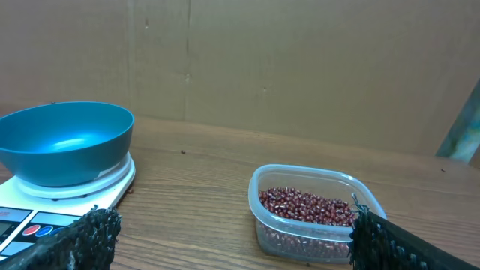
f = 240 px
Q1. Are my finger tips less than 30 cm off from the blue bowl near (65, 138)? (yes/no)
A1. No.

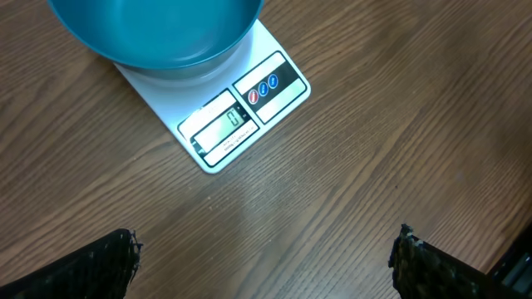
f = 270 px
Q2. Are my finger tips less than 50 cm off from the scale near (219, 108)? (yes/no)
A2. Yes.

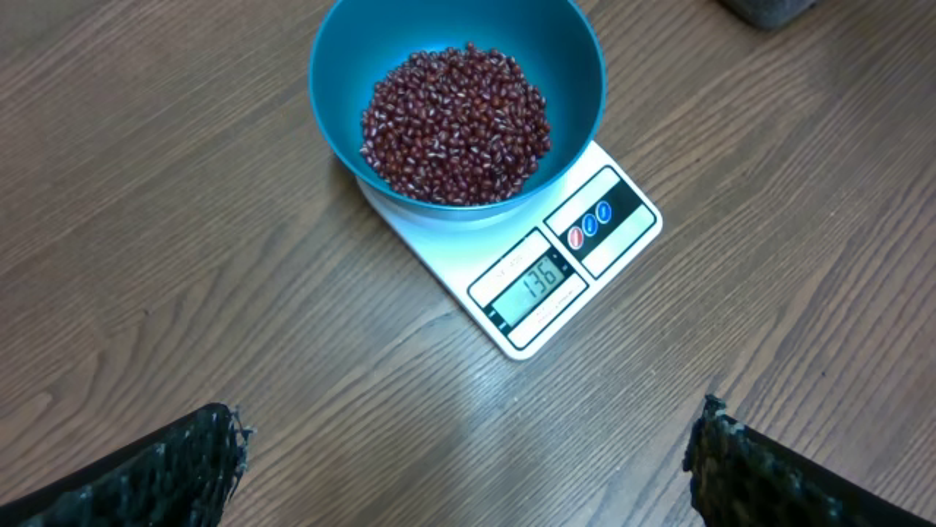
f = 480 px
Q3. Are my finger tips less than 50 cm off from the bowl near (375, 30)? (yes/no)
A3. Yes.

